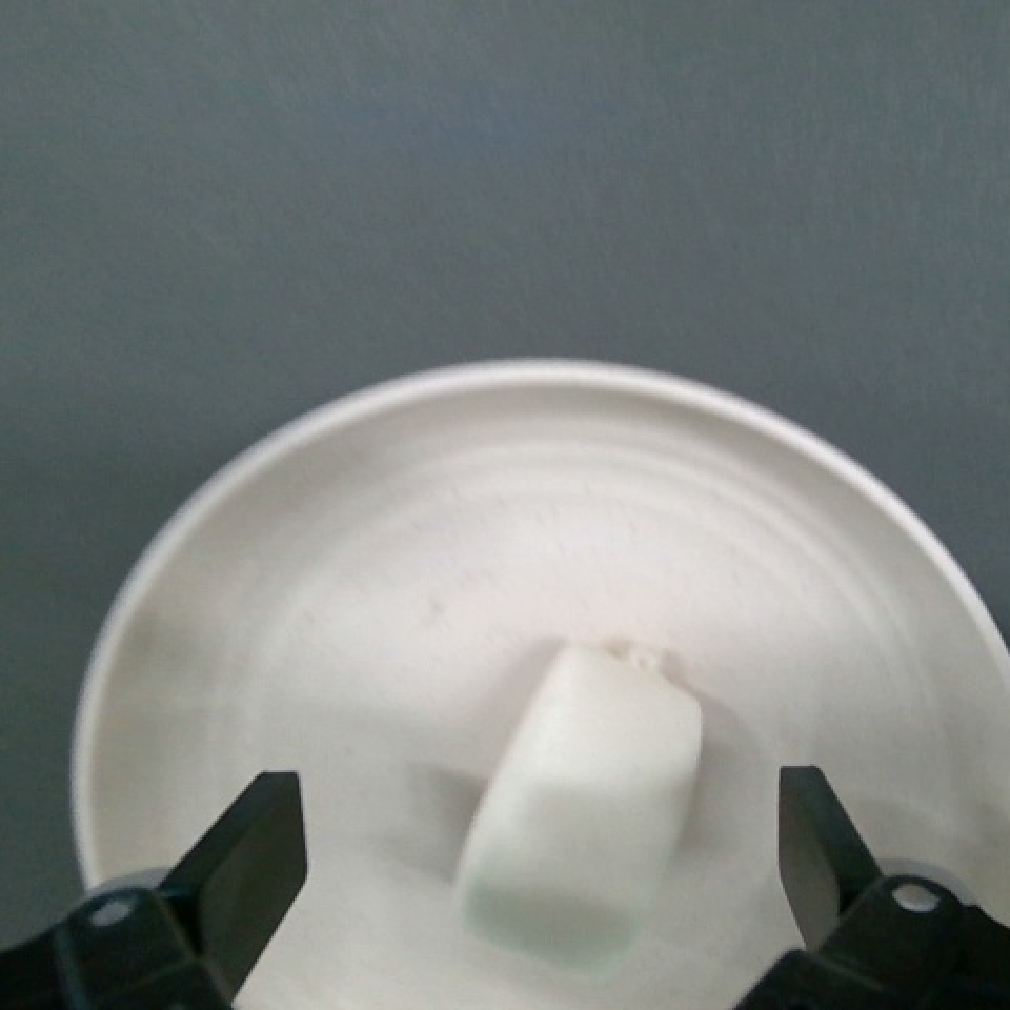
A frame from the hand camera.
What would a ruler say the bun at pixel (579, 806) is, lengthwise? A rough figure will do. Use a full sentence. Based on the photo, the length of the bun at pixel (579, 806) is estimated at 0.06 m.
Tell me how far into the scene the plate at pixel (337, 550) sits, measured from the camera. A rough figure will do. Use a full sentence. The plate at pixel (337, 550) lies at roughly 0.18 m from the camera.
Jaw opening for the bun at pixel (579, 806)? A rough figure will do. Use a full sentence. Edge to edge, the bun at pixel (579, 806) spans 0.04 m.
